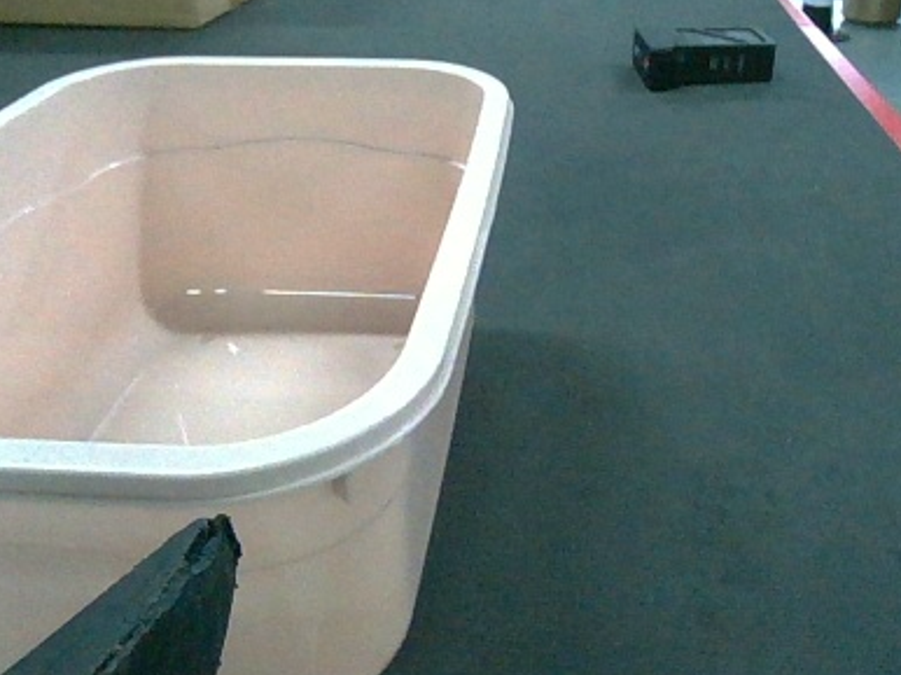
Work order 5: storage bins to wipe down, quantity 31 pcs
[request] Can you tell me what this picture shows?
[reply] An open, pale plastic container stands on a dark surface, with a small black object farther back, a red line at the right, and a dark gripper tip in the lower left corner.
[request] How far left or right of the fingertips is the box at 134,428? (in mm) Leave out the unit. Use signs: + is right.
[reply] -208
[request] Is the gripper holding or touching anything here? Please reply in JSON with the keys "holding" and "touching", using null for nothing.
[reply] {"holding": null, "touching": null}
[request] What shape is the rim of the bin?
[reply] It is a rectangle with rounded corners.
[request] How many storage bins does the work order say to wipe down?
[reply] 31 pcs
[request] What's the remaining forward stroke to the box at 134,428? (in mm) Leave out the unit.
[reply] 302
